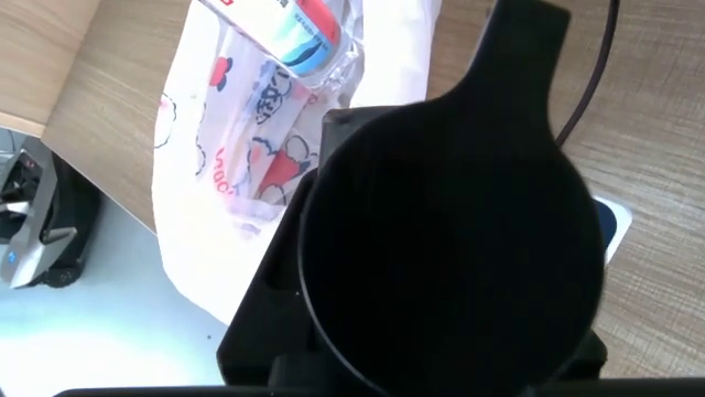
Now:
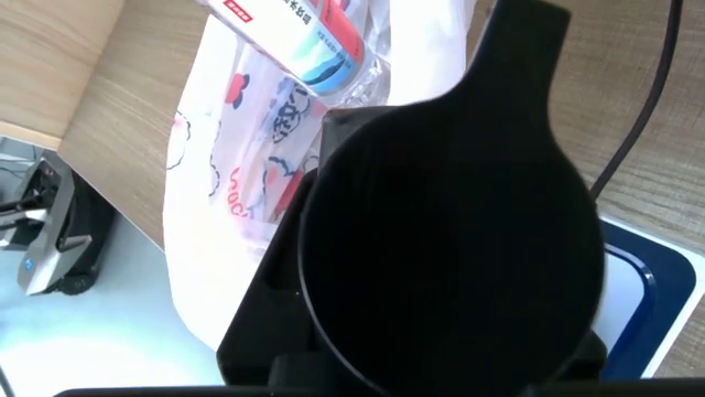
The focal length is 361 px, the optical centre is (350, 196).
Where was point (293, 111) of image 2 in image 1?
[275, 94]
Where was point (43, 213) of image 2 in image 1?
[25, 205]
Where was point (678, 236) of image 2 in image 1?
[616, 198]
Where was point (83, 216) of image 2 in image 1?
[67, 208]
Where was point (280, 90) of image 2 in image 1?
[262, 73]
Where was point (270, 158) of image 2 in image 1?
[254, 138]
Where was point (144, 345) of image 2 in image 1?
[134, 335]
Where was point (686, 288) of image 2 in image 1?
[609, 233]
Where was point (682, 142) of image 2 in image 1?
[622, 115]
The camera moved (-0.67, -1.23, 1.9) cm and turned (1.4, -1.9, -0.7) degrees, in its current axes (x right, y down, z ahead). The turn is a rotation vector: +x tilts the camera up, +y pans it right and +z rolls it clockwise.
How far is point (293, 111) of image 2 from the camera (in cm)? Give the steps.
In image 1: (275, 94)
Lens distortion: small
Without the rotation = (275, 94) rotated by (-1.4, 1.9, 0.7) degrees = (289, 103)
Shift in y = 103 − 111 = -8 px, too small to triangulate
Depth ≈ 31.4 cm
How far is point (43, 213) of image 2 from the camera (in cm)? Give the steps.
In image 1: (25, 205)
Lens distortion: small
Without the rotation = (25, 205) rotated by (-1.4, 1.9, 0.7) degrees = (46, 210)
Shift in x = 46 − 43 = 3 px, too small to triangulate
Depth ≈ 144.7 cm
